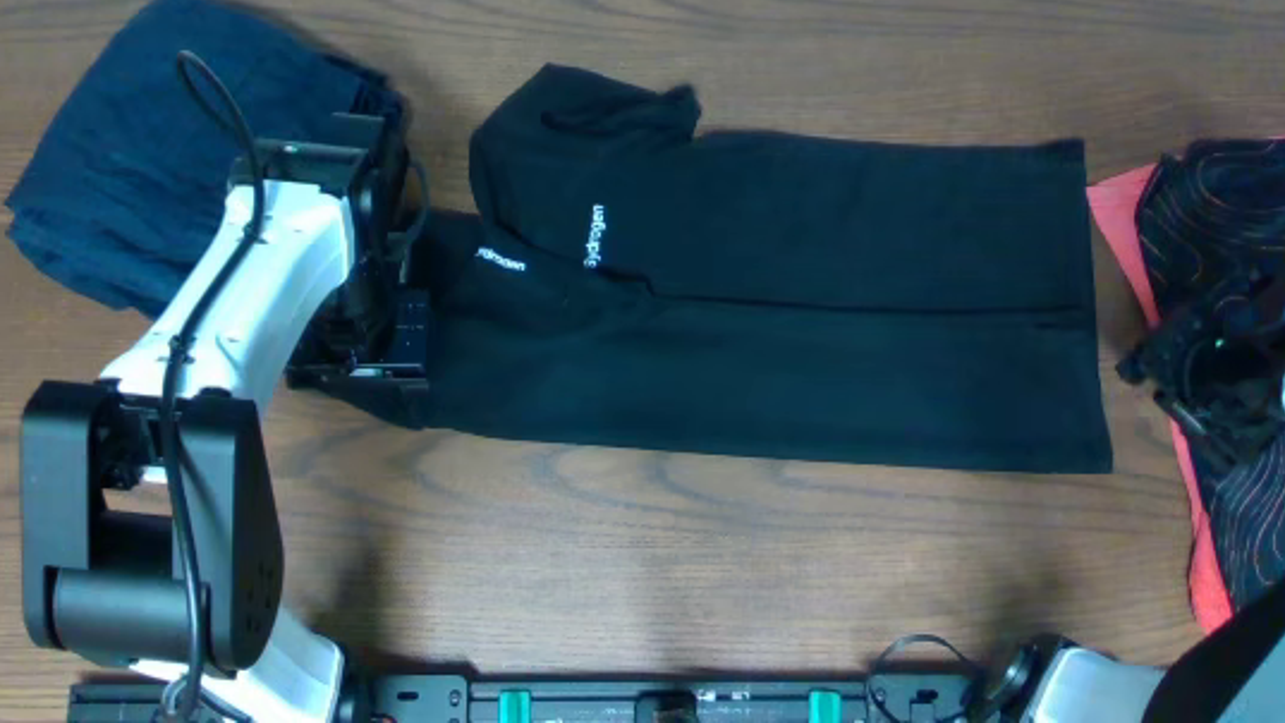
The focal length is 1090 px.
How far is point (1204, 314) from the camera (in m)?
0.75
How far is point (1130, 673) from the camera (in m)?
0.59
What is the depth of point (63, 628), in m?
0.46
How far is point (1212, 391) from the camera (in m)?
0.70
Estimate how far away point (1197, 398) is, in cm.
72.5
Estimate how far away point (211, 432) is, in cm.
44.4
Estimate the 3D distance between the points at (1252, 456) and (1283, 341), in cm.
16.6
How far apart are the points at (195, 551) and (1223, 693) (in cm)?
42.1
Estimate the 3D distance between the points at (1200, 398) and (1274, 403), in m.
0.07
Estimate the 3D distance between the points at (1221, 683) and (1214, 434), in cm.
33.8
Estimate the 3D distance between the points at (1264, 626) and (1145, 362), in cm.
33.9
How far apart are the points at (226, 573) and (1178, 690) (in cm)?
41.2
